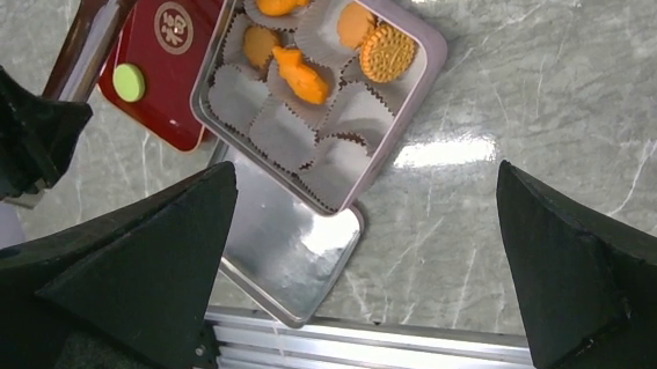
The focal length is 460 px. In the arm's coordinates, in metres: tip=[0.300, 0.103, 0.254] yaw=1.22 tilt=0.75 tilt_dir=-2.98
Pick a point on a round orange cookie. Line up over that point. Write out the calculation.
Round orange cookie: pixel (387, 51)
Going straight down, the gripper lands at: (501, 74)
Offset right in the picture ≈ -0.083 m
Offset up in the picture ≈ 0.018 m
Picture right, in the arm's axes = (cos(yaw), sin(yaw)) = (cos(1.22), sin(1.22)) = (0.344, 0.939)
Picture up, in the arm's axes = (-sin(yaw), cos(yaw)) = (-0.939, 0.344)
Move = offset right · picture right + offset up · picture up = -0.083 · (0.344, 0.939) + 0.018 · (-0.939, 0.344) = (-0.045, -0.072) m
Goal = tip + move = (0.300, 0.103) + (-0.045, -0.072) = (0.255, 0.031) m
Length of the move = √((-0.045)² + (-0.072)²) = 0.085 m
Lined up already (within 0.02 m)? 0.085 ≥ 0.02, so no
